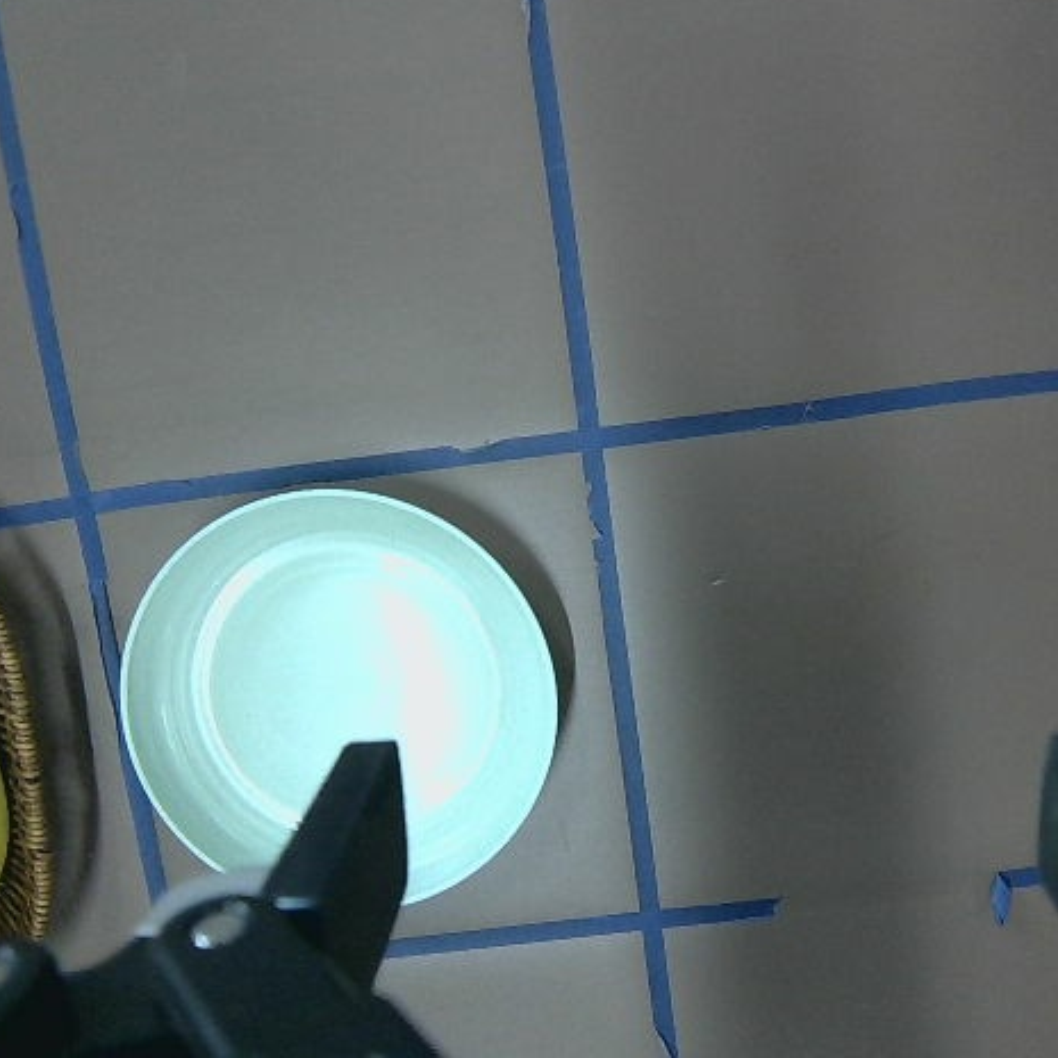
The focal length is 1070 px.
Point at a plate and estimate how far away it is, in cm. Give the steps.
Position in the image: (324, 620)
Endpoints: (126, 651), (556, 727)
Apparent size = √((556 - 126)² + (727 - 651)²) = 437 px
Physical size ≈ 19.7 cm
Distance from the camera = focal length × physical size / apparent size = 1070 × 19.7 / 437 = 48.2 cm
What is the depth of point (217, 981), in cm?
9.3
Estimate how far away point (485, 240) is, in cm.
47.2
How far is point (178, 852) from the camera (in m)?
0.515
